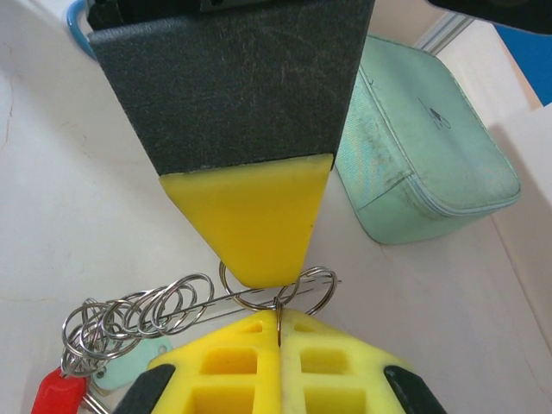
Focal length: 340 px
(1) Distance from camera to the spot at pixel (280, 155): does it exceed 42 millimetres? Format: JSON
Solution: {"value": true}
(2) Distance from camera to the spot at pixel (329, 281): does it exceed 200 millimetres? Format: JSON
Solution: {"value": true}
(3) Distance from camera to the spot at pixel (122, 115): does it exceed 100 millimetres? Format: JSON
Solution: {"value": true}
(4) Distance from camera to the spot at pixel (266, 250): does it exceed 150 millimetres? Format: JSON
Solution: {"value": false}
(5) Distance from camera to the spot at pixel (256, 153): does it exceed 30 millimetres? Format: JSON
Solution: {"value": true}
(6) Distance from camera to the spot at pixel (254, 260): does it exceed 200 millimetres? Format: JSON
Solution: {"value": false}
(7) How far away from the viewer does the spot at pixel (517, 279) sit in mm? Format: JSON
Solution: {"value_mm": 544}
